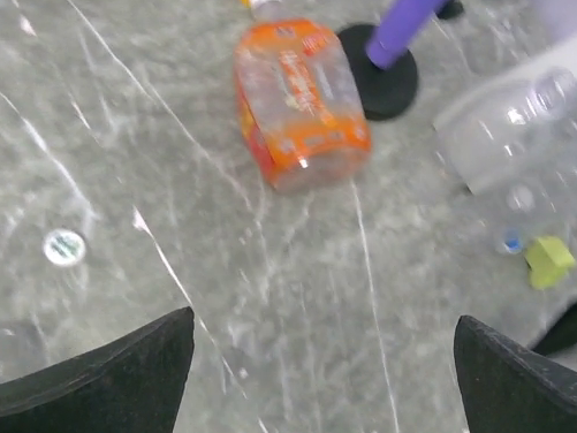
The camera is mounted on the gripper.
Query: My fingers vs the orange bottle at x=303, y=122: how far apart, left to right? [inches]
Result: Something like 1.2 in to the left.
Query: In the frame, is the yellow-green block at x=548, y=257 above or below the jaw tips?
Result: The yellow-green block at x=548, y=257 appears above the jaw tips in the frame.
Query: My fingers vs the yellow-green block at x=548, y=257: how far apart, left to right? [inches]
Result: Something like 9.4 in to the right.
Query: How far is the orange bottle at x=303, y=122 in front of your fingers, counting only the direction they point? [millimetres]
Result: Approximately 262 mm.
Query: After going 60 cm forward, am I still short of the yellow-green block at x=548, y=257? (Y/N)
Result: N
